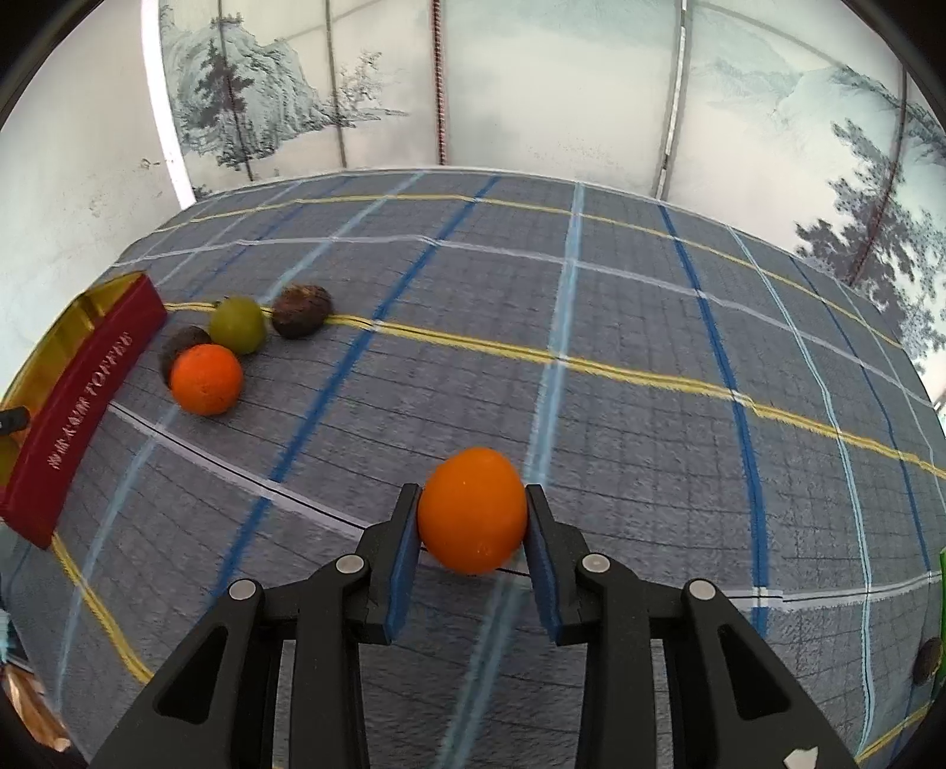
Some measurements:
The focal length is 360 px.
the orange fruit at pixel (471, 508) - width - 35 mm.
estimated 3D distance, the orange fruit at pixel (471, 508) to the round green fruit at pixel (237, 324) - 167 mm.
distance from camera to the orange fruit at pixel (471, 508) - 97 mm.
